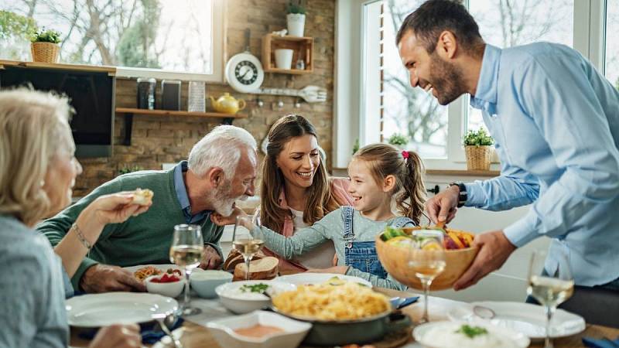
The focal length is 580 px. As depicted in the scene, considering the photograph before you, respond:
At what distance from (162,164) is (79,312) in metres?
3.39

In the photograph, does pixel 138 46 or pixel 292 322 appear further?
pixel 138 46

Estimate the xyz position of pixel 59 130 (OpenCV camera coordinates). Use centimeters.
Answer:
(-50, -9, 115)

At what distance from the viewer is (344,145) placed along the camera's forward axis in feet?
18.0

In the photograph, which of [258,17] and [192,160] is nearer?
[192,160]

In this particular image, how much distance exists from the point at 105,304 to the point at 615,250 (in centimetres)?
144

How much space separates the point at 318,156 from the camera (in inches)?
111

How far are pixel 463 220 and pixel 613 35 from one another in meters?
1.55

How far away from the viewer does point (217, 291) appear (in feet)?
4.85

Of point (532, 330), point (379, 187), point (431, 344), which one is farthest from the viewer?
point (379, 187)

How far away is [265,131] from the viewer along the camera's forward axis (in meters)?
5.19

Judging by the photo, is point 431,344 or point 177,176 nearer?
point 431,344

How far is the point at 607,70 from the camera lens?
360 cm

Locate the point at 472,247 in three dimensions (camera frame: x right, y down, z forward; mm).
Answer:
(387, 175, 1371)

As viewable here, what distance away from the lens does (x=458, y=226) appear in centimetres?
427

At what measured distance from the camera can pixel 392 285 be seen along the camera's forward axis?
1929 mm

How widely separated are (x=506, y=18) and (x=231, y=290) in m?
3.47

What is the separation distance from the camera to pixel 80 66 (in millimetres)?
4160

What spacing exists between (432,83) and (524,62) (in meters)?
0.32

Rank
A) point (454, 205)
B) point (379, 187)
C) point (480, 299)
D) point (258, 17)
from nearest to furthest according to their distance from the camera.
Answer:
point (454, 205) < point (379, 187) < point (480, 299) < point (258, 17)

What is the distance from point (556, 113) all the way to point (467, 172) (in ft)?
8.52

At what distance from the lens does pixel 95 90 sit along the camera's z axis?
167 inches

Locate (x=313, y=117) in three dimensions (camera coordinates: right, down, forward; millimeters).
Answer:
(40, -531, 5465)
